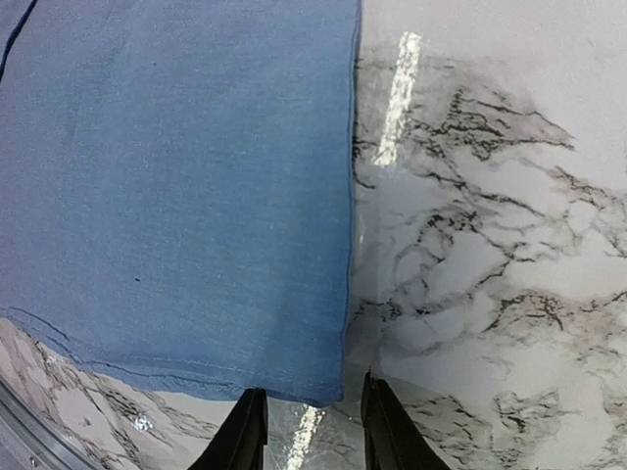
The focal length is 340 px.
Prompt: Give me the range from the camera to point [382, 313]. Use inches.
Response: approximately 3.6 in

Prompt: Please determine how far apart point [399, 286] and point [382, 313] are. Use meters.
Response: approximately 0.009 m

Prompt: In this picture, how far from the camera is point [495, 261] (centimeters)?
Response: approximately 8.3 cm

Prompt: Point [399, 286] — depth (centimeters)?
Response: approximately 9.1 cm

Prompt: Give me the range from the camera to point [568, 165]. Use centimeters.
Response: approximately 7.5 cm

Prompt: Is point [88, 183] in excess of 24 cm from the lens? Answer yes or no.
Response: no

